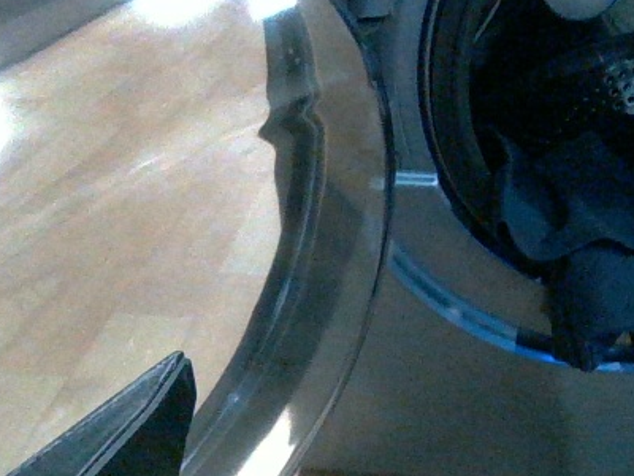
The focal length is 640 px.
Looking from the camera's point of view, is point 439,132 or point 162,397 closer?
point 162,397

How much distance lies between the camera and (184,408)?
9.8 centimetres

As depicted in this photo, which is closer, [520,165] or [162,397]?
[162,397]

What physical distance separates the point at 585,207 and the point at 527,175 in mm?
53

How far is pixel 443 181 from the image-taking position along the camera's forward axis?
0.488 metres

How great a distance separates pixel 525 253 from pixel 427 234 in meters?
0.079

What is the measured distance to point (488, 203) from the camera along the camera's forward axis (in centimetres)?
49.9

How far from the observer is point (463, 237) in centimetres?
50.6

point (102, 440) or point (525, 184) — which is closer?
point (102, 440)

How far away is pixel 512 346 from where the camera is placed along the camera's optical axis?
54.3 centimetres

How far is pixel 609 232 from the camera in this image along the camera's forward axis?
471 mm

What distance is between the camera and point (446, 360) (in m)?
0.560

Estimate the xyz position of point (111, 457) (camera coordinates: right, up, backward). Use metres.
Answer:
(-0.024, -0.026, -0.077)

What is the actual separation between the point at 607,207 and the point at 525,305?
0.351ft

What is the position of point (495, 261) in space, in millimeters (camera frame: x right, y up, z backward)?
(148, -19, -513)

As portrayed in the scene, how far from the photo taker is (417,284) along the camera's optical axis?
522 millimetres

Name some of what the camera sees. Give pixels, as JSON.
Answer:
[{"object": "machine", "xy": [514, 395]}]
